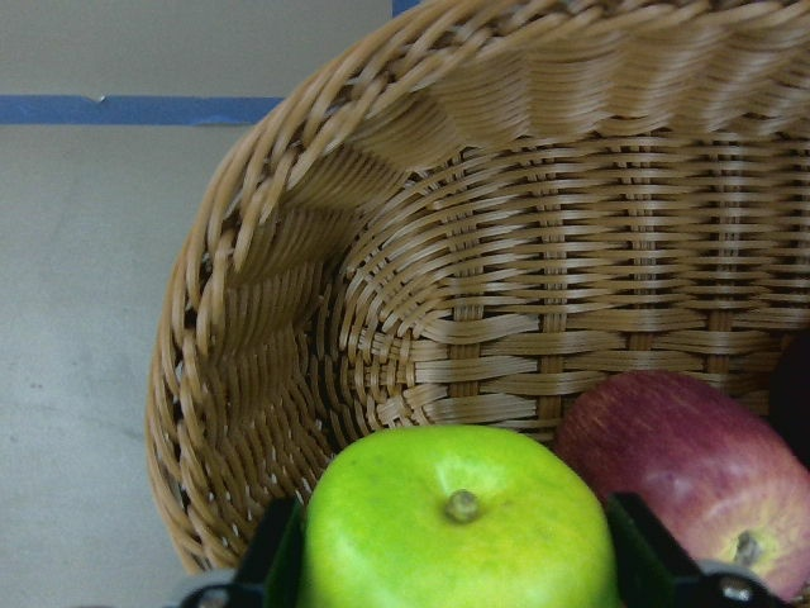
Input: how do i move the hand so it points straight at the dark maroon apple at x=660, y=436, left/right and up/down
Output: Right: 65 mm / up: 15 mm
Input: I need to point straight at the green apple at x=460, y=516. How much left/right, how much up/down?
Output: Right: 0 mm / up: 13 mm
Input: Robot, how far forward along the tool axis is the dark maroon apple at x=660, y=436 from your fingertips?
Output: 21 mm
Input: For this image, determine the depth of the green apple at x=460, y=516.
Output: 133 mm
